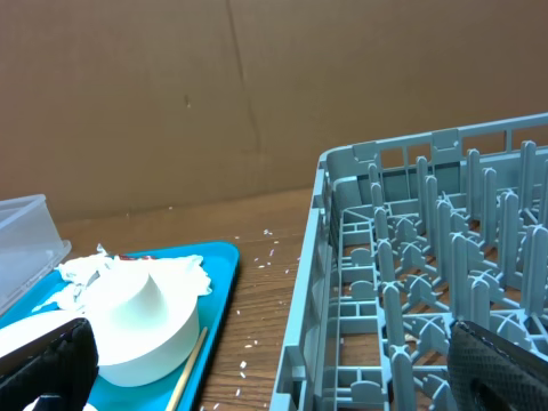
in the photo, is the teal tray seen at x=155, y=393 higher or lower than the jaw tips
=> In the photo, the teal tray seen at x=155, y=393 appears lower than the jaw tips.
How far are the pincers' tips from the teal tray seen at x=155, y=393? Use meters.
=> The gap is 0.277 m.
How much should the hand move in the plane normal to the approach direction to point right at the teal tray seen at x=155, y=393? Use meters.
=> You'd move 0.100 m to the left and 0.210 m down.
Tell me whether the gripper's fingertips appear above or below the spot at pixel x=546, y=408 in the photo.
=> In the photo, the gripper's fingertips are above the spot at pixel x=546, y=408.
